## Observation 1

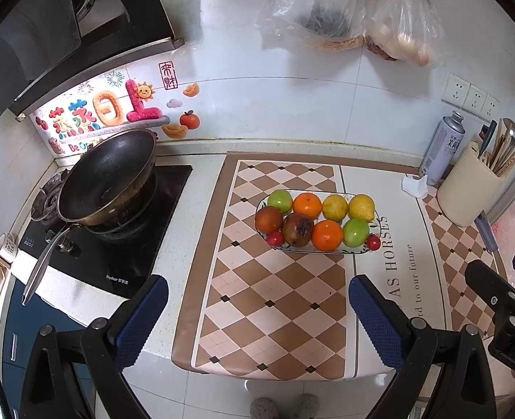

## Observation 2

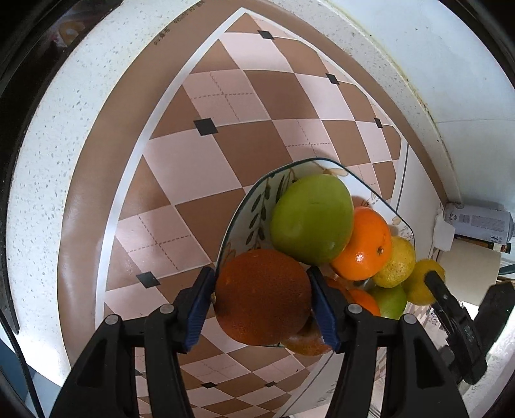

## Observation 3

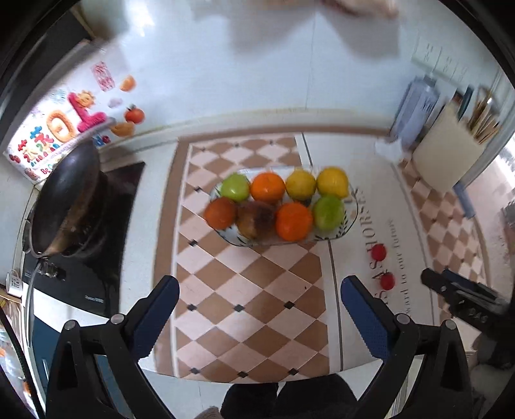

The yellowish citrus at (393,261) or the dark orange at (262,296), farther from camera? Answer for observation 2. the yellowish citrus
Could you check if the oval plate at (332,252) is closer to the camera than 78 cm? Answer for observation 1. yes
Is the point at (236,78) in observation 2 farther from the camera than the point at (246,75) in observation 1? no
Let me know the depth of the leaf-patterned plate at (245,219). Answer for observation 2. 11.9 cm
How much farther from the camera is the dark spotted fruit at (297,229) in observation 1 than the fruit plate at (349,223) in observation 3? 6.9 cm
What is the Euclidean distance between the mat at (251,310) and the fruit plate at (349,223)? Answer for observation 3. 22.5 cm
